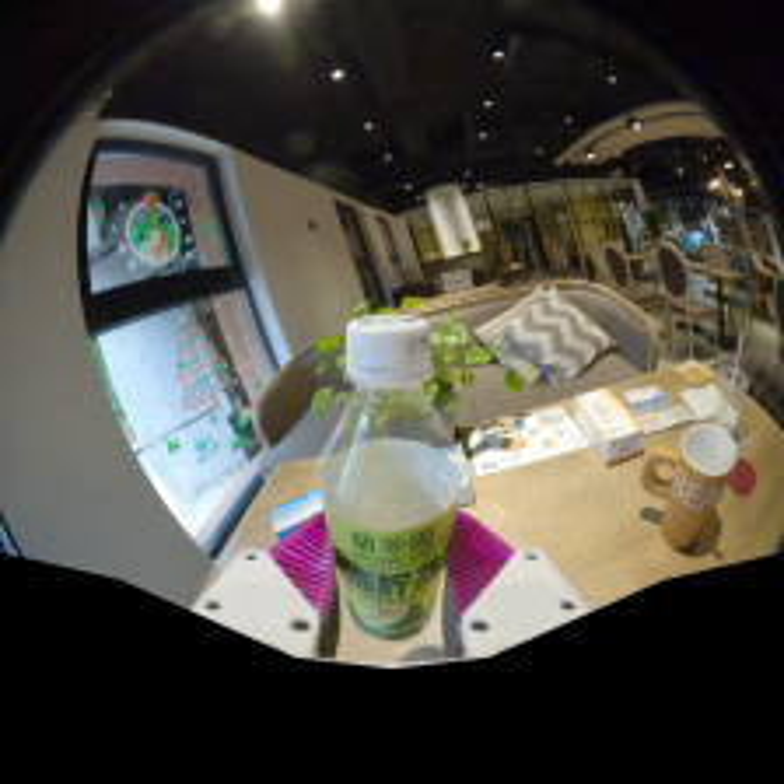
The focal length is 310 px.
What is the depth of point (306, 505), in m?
0.48
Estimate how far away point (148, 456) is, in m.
0.84
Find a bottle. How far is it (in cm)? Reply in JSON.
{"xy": [390, 484], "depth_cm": 9.1}
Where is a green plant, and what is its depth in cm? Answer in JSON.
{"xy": [453, 348], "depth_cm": 53.1}
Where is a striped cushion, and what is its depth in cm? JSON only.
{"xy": [561, 341], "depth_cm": 112.2}
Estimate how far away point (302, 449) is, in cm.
114.6
